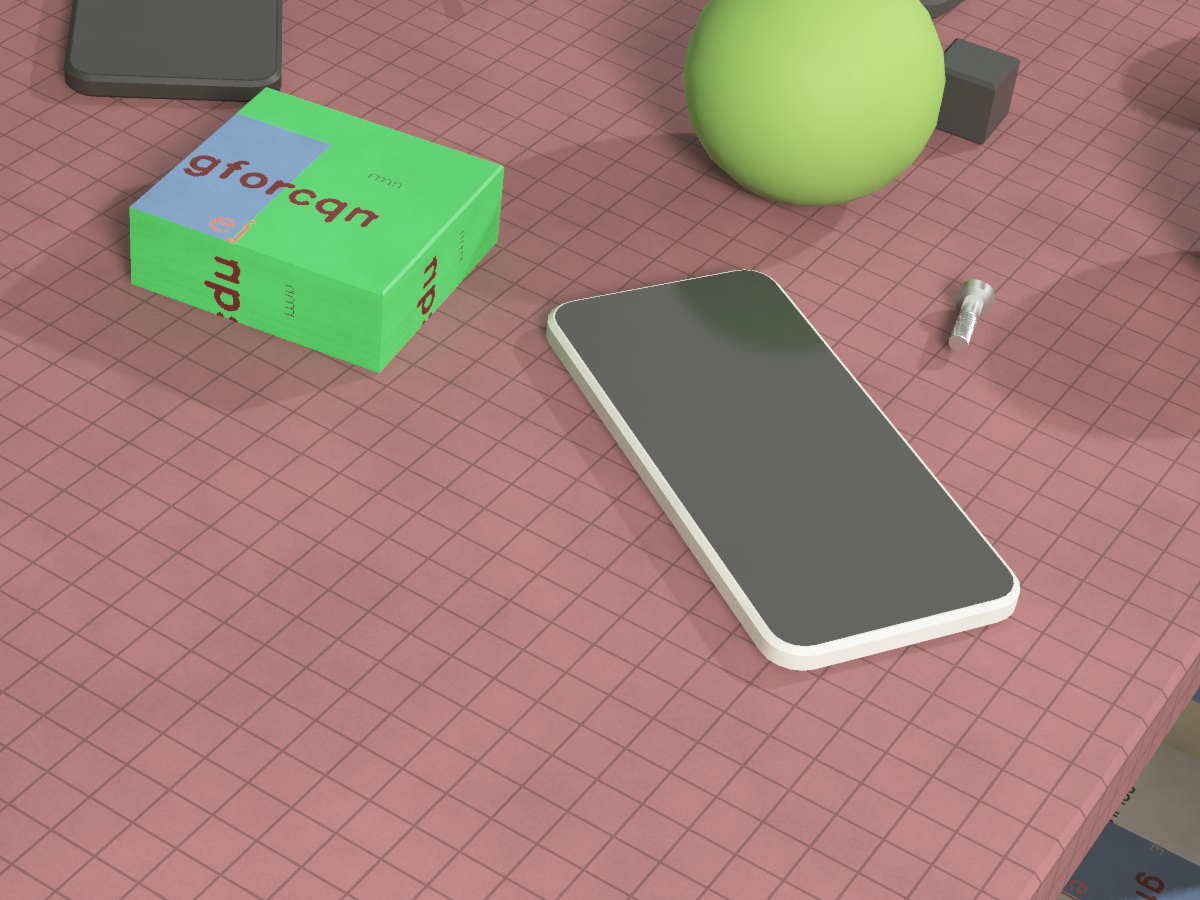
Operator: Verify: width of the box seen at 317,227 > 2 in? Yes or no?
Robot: yes
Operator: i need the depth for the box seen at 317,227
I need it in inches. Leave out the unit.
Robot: 28.1
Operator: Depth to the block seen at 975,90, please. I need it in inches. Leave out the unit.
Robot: 32.5
